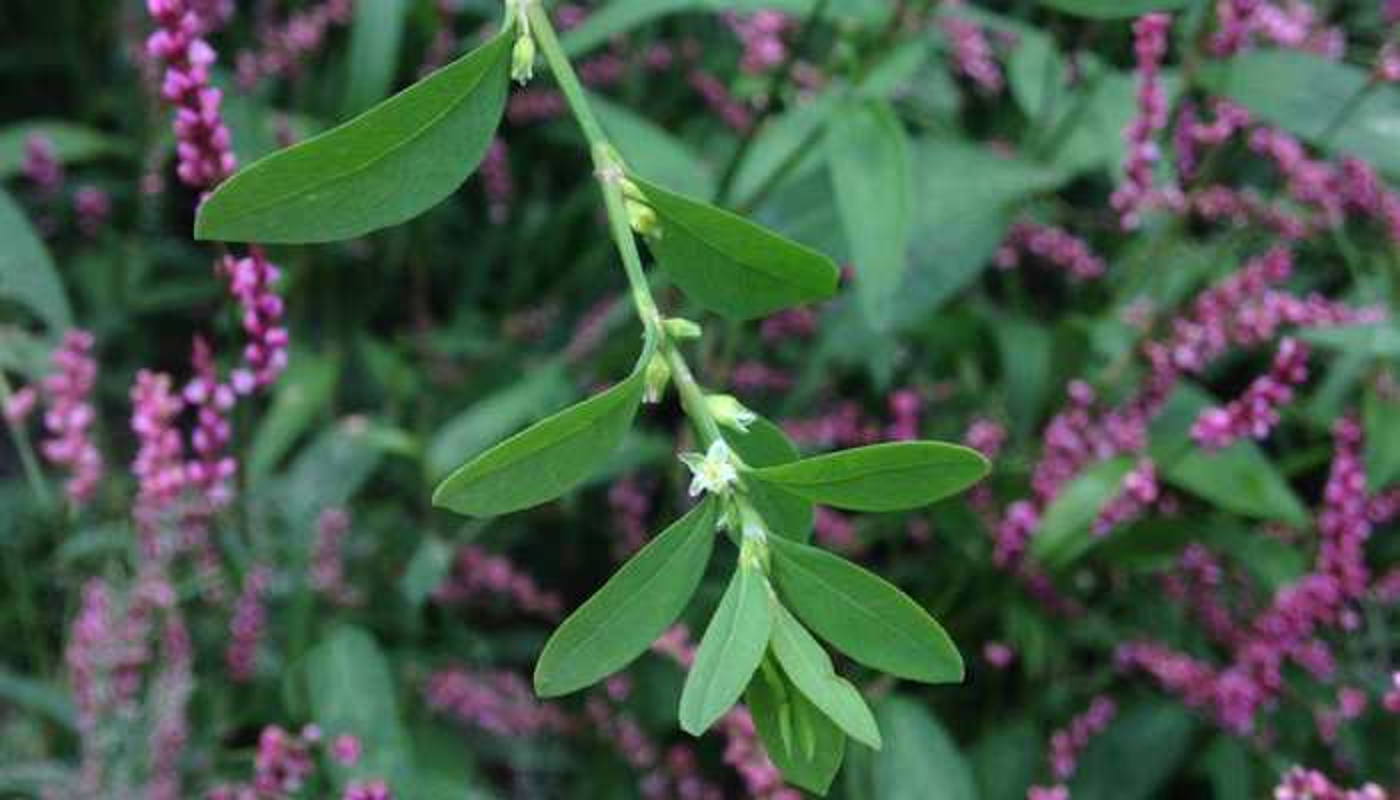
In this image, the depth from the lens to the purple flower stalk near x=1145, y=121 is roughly 0.359 meters.
